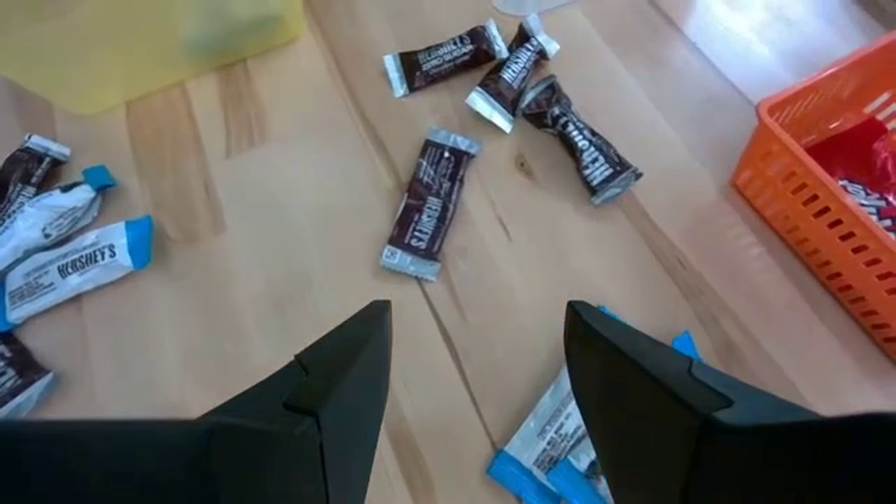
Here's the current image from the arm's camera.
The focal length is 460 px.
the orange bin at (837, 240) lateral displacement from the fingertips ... right by 6.6in
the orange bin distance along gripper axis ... 3.8in
